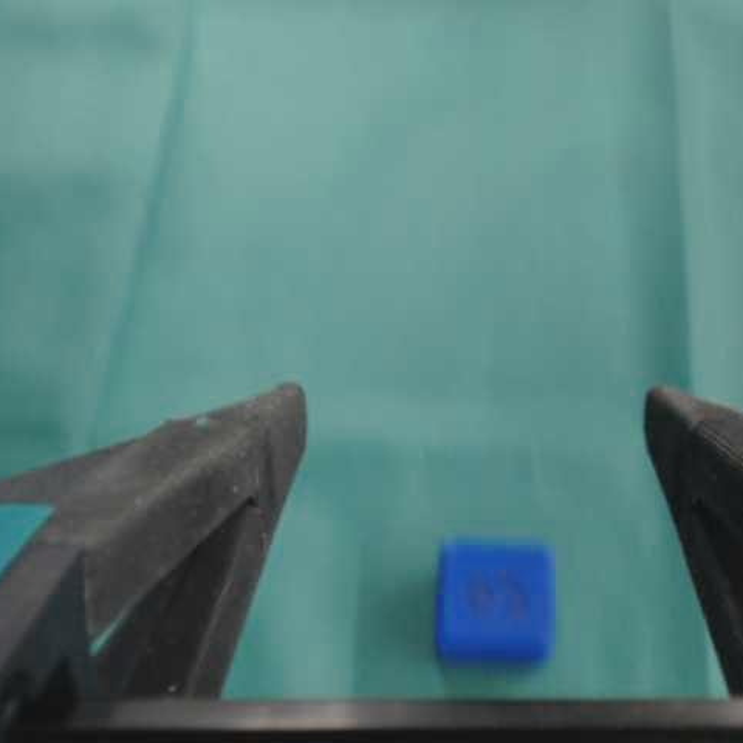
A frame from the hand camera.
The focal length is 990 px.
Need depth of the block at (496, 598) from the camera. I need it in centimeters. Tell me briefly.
The block at (496, 598) sits 32.1 cm from the camera.

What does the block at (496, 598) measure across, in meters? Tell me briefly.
The block at (496, 598) is roughly 0.038 m across.

